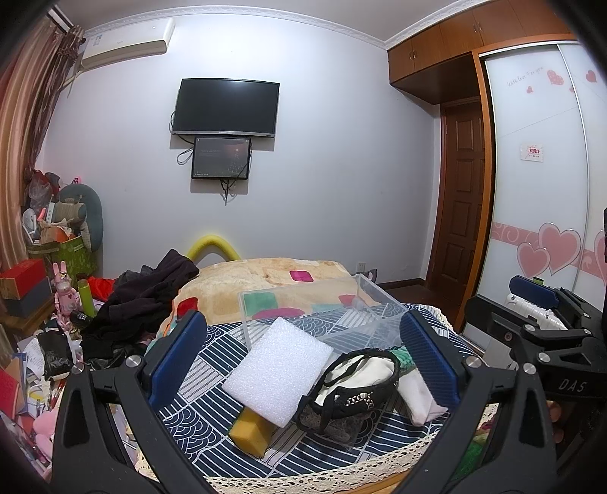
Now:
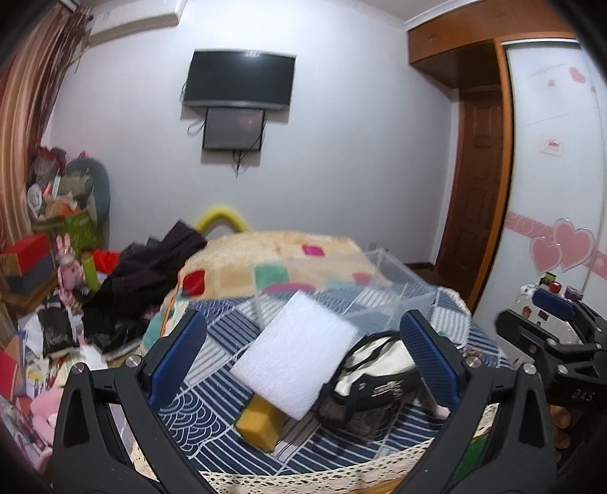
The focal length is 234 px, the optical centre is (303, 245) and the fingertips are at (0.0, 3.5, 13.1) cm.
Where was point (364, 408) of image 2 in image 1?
[338, 416]
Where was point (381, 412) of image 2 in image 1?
[360, 422]
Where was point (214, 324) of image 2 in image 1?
[208, 347]
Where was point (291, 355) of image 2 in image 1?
[274, 371]
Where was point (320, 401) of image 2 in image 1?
[300, 411]
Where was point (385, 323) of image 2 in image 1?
[365, 342]
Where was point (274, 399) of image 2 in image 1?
[259, 410]
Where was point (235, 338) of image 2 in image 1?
[227, 360]
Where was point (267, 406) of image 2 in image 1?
[255, 417]
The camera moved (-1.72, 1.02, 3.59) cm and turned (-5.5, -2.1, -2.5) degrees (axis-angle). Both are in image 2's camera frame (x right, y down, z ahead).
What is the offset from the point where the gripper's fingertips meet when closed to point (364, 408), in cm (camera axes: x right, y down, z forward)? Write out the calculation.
Same point in image 1: (338, 416)
Lens distortion: too large to triangulate
Estimated depth ≈ 16.1 cm
Right of the camera ≈ 5.2 cm
Down from the camera ≈ 14.0 cm
From the fingertips = (right, down, depth) − fingertips = (5.2, 14.0, 16.1) − (0.0, 3.5, 13.1) = (5.2, 10.5, 3.0) cm
Between the fingers? no
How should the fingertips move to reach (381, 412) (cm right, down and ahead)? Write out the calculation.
Same point in image 1: (360, 422)
Lens distortion: too large to triangulate
Estimated depth ≈ 19.3 cm
Right of the camera ≈ 8.3 cm
Down from the camera ≈ 17.9 cm
From the fingertips = (right, down, depth) − fingertips = (8.3, 17.9, 19.3) − (0.0, 3.5, 13.1) = (8.3, 14.4, 6.2) cm
Between the fingers? no
